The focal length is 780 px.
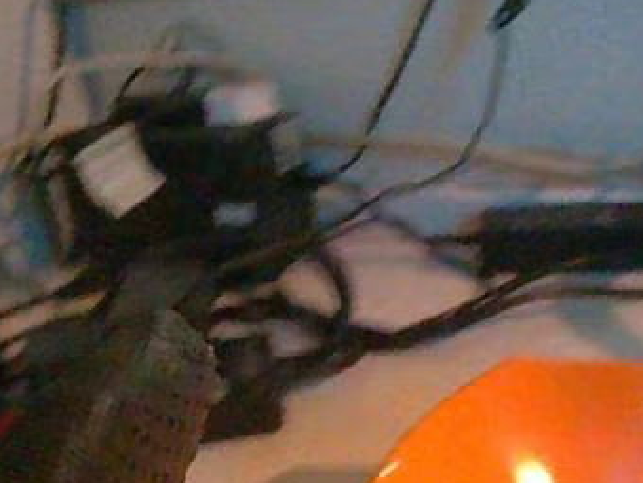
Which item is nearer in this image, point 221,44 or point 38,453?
point 38,453

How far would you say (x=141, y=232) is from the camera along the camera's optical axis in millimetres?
542

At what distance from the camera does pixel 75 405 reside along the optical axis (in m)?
0.077

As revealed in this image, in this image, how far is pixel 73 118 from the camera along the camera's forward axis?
2.056ft

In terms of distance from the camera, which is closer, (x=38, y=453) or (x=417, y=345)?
(x=38, y=453)

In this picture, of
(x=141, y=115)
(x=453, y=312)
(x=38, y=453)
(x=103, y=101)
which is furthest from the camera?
(x=103, y=101)

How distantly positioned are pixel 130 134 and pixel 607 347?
13.08 inches

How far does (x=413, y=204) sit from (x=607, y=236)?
0.153 m

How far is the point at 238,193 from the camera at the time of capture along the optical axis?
52.7cm

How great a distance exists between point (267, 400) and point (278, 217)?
0.191m

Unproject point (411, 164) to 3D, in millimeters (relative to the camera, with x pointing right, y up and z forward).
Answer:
(67, 56, 571)

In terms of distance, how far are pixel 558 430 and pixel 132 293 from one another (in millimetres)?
208

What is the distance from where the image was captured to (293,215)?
1.806 feet

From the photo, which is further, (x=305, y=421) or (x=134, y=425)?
(x=305, y=421)

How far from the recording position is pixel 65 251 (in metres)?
0.608

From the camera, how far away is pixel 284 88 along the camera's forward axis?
0.606m

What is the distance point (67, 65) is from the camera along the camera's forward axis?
65.7 centimetres

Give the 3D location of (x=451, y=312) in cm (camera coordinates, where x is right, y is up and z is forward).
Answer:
(7.6, -4.2, 44.2)

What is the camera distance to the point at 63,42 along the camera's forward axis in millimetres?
649

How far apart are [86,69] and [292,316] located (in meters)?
0.285

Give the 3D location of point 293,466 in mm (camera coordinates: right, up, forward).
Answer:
(-13, -103, 347)

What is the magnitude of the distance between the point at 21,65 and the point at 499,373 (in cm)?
49.2

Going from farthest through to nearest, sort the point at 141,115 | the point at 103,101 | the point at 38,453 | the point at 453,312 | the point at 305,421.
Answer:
the point at 103,101 > the point at 141,115 > the point at 453,312 > the point at 305,421 > the point at 38,453
